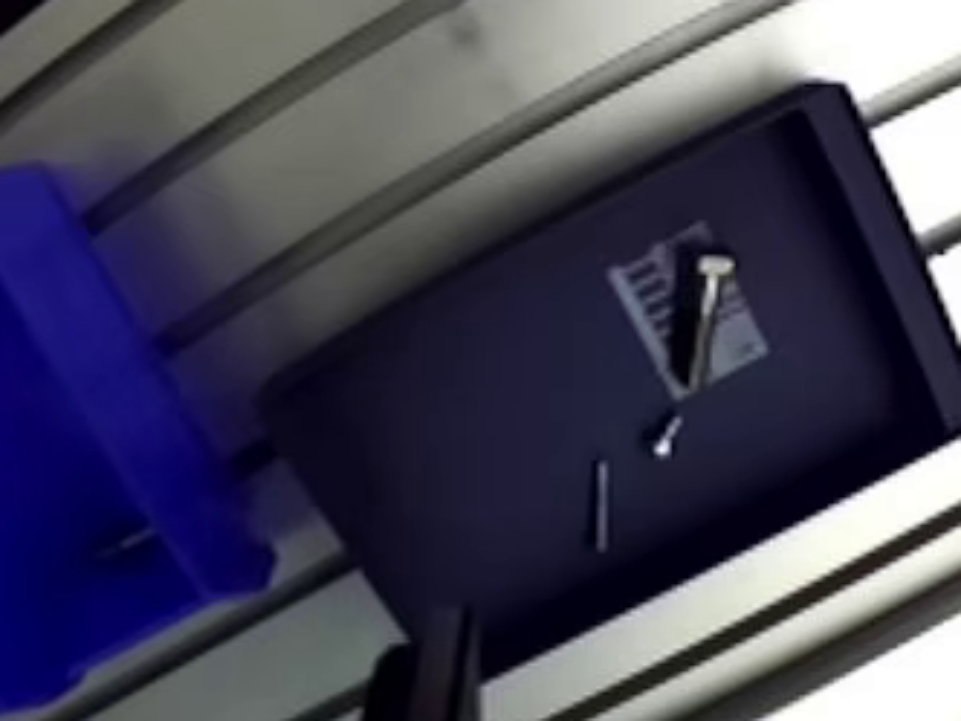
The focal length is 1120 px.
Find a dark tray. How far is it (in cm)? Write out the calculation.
Pixel: (450, 412)
Endpoints: (345, 539), (912, 242)
Size in the image = √((912 - 345)² + (539 - 242)²) = 640 px
Real size ≈ 20.8 cm
Depth = focal length · real size / size in the image = 1120 · 20.8 / 640 = 36.4 cm
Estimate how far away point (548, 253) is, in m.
0.352
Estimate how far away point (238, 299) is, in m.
0.366
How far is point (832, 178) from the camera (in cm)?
32.9
